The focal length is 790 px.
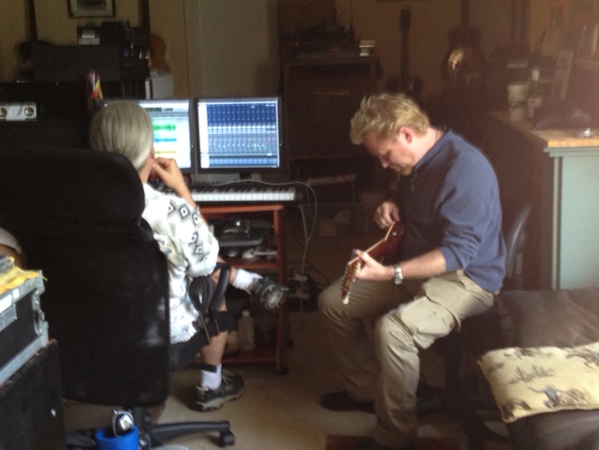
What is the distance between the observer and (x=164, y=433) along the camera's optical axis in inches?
99.2

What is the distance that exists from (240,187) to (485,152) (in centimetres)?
146

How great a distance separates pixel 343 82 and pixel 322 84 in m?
0.14

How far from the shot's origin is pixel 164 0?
5254 mm

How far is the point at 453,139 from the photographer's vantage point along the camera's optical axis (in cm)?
245

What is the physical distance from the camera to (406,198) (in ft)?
8.38

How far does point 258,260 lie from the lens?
2.99 metres

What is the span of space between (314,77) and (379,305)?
2709 mm

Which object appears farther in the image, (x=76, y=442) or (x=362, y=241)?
(x=362, y=241)

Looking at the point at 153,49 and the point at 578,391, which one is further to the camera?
the point at 153,49

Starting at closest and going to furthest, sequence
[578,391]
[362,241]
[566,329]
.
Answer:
[578,391], [566,329], [362,241]

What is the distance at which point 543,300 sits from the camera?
2.33 m

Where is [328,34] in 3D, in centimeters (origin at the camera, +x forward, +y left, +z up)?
(496, -18, 120)

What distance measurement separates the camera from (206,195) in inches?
116

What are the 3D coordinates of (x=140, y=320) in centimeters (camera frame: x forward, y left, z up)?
(206, 41, -25)

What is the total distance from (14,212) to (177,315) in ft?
1.76

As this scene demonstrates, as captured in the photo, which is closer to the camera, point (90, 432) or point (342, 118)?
point (90, 432)

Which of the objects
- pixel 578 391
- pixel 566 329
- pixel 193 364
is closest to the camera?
pixel 578 391

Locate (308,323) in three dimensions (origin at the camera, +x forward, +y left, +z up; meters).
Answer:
(3.54, -0.04, -0.44)

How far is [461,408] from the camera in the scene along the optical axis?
254cm

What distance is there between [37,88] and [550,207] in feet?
6.77

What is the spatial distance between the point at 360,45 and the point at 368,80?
8.8 inches

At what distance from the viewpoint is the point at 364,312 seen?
2609 millimetres
